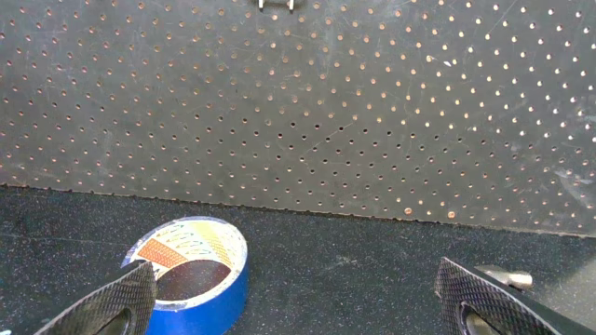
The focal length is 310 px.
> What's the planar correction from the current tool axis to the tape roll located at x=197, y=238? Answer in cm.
Move 9.1 cm to the left and 10.8 cm down.
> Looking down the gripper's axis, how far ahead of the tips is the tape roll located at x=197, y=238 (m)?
Still 0.135 m.
